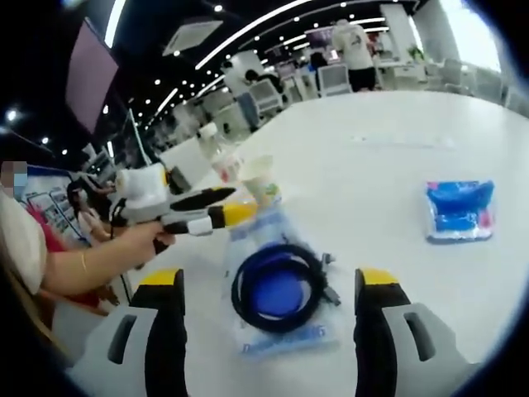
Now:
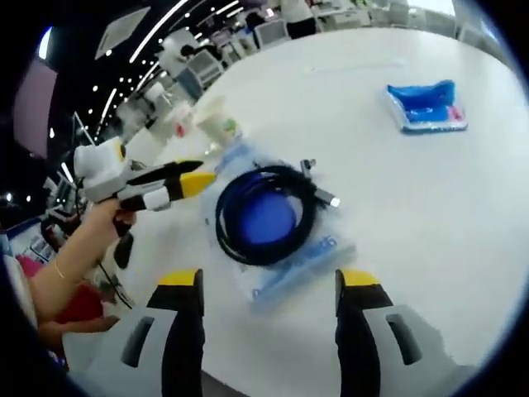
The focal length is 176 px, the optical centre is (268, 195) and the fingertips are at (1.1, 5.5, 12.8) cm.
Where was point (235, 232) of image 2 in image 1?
[247, 298]
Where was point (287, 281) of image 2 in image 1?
[275, 351]
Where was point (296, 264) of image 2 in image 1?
[286, 339]
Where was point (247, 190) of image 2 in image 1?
[269, 264]
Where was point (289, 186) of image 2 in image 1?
[306, 272]
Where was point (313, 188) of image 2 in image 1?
[324, 284]
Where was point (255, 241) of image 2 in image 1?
[260, 309]
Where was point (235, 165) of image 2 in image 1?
[267, 231]
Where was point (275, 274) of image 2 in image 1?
[267, 339]
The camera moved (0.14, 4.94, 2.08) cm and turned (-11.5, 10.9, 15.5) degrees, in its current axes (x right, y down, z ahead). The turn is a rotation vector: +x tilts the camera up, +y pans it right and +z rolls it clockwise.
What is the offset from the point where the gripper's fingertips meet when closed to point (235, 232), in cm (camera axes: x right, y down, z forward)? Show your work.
Same point in image 1: (247, 298)
Lens distortion: too large to triangulate
Depth ≈ 17.3 cm
Right of the camera ≈ -3.2 cm
Down from the camera ≈ 3.8 cm
From the fingertips = (right, down, depth) - fingertips = (-3.2, 3.8, 17.3) - (1.1, 5.5, 12.8) = (-4.3, -1.7, 4.5) cm
Between the fingers? no
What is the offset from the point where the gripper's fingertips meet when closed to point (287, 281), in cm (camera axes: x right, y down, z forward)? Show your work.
Same point in image 1: (275, 351)
Lens distortion: too large to triangulate
Depth ≈ 12.8 cm
Right of the camera ≈ 1.5 cm
Down from the camera ≈ 6.9 cm
From the fingertips = (right, down, depth) - fingertips = (1.5, 6.9, 12.8) - (1.1, 5.5, 12.8) = (0.4, 1.4, 0.0) cm
Between the fingers? maybe
